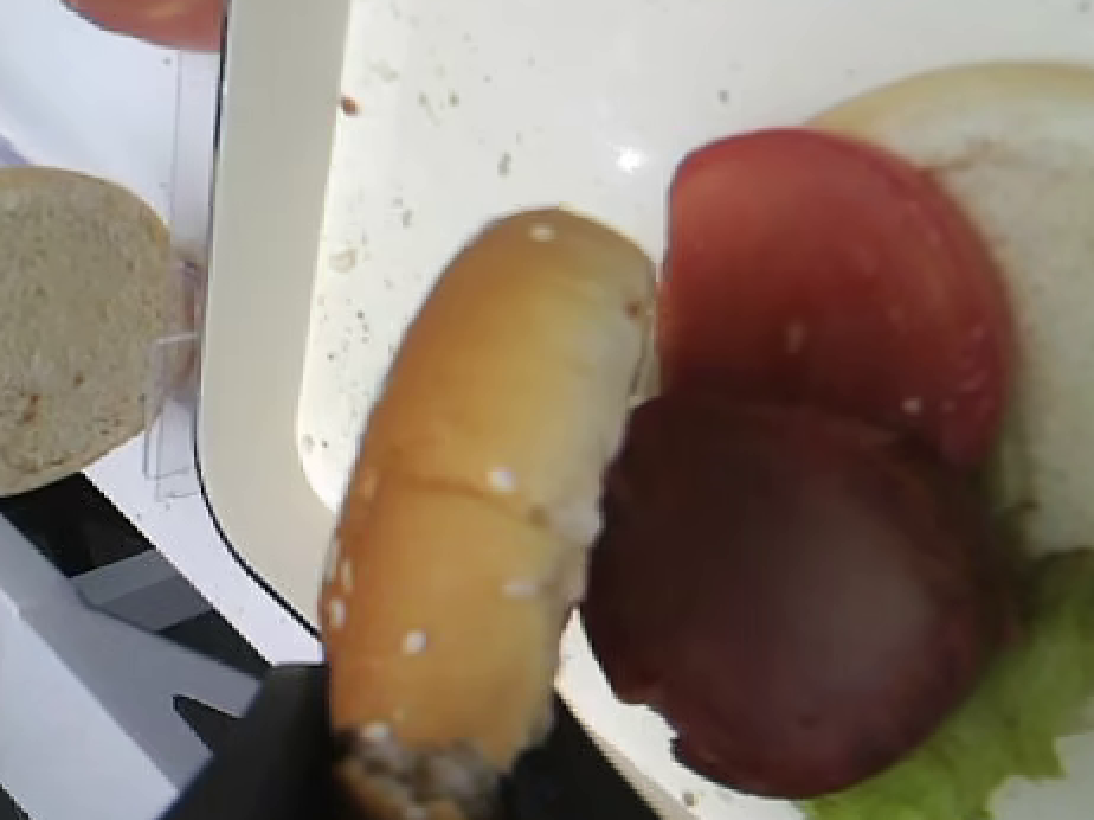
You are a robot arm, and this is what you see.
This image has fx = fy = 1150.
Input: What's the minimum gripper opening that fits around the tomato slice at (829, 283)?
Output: 4.5 centimetres
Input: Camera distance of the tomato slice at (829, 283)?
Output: 14.9 centimetres
